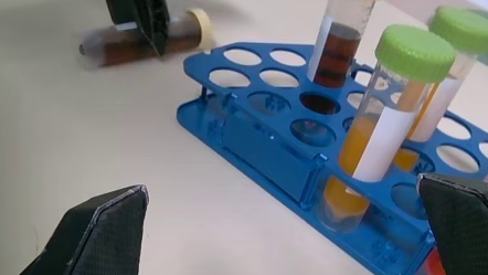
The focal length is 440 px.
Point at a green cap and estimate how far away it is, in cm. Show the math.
Location: (412, 51)
Edges: (381, 38), (448, 69)
Size in pixels = √((448 - 381)² + (69 - 38)²) = 74 px
True size ≈ 3.2 cm
Distance from the camera = focal length × true size / size in pixels = 440 × 3.2 / 74 = 19.0 cm
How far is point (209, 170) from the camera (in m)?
0.282
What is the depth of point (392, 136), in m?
0.215
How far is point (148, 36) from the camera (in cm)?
33.5
